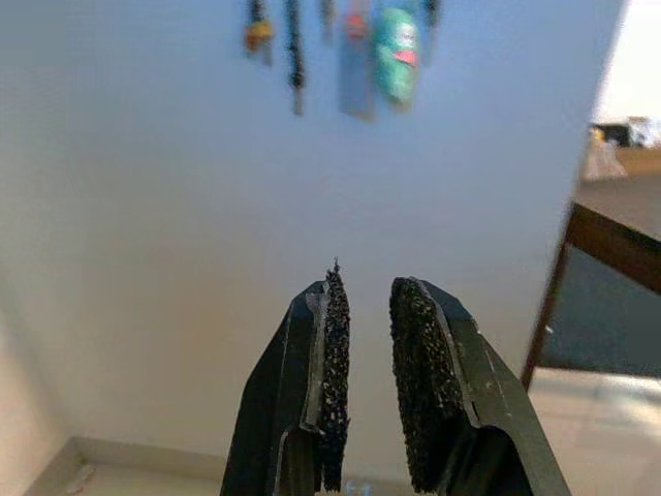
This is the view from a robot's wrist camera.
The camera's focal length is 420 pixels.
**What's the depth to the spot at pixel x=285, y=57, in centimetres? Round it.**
43

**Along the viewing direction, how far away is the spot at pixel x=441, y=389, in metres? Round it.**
0.07

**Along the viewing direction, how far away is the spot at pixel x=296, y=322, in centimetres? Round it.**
9

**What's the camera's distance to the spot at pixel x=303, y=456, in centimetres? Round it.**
6

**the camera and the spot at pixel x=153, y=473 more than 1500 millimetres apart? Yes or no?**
No

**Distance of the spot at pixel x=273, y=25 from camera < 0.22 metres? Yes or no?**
No

